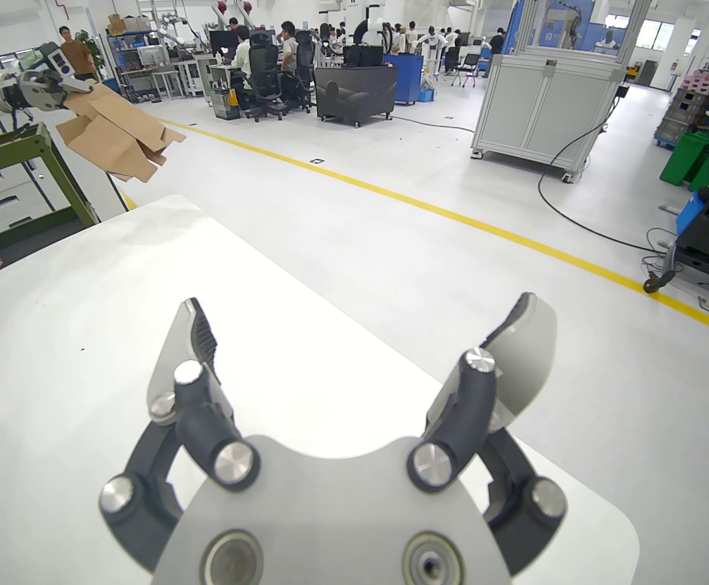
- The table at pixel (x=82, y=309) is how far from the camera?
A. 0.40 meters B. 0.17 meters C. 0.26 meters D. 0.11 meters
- A.
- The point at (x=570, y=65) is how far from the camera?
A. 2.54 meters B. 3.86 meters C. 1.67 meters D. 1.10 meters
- C.
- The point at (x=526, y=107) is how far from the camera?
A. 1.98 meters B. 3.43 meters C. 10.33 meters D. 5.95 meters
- A.
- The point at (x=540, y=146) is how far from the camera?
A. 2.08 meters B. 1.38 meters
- A.
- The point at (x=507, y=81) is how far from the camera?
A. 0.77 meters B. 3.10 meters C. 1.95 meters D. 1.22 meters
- C.
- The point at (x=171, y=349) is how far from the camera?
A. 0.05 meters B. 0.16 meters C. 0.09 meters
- C.
